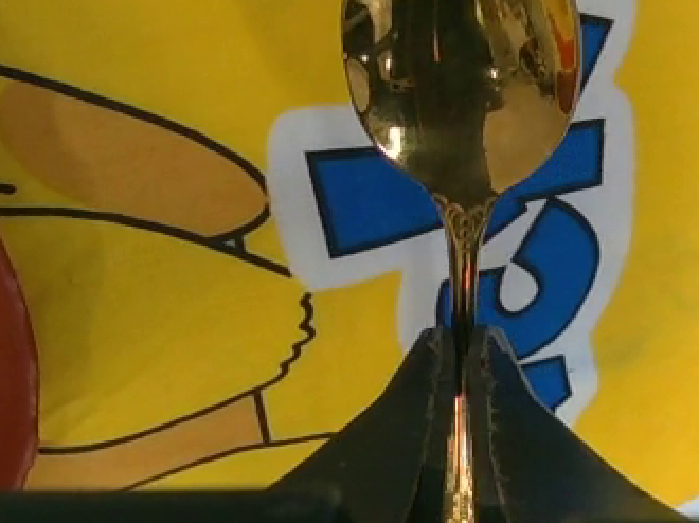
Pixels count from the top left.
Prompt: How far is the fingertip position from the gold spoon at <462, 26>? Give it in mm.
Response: 59 millimetres

